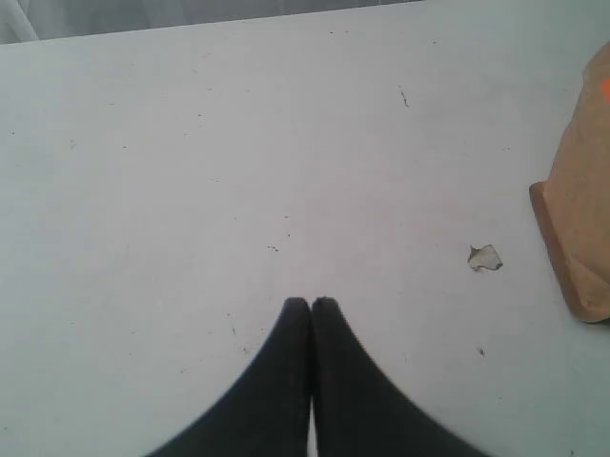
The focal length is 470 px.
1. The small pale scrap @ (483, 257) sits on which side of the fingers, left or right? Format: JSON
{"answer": "right"}
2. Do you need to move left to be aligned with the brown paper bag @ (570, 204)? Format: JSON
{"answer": false}
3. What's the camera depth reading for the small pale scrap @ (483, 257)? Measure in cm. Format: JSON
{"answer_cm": 30.3}
